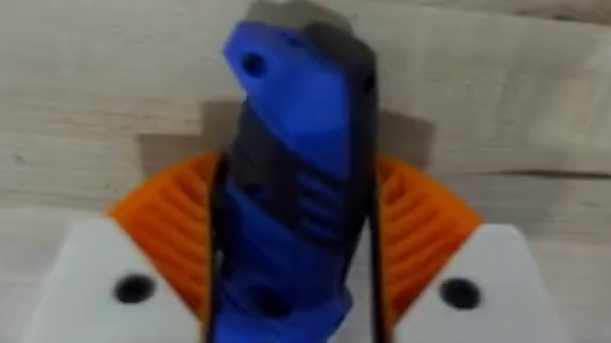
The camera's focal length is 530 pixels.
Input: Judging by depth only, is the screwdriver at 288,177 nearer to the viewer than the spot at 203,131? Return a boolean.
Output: True
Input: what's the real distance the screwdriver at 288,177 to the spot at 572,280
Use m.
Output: 0.161 m
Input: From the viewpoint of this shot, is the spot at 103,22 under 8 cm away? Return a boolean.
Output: False
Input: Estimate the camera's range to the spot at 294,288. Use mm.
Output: 180 mm
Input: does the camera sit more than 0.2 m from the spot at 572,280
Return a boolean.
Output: True
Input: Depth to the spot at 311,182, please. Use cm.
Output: 16.8 cm
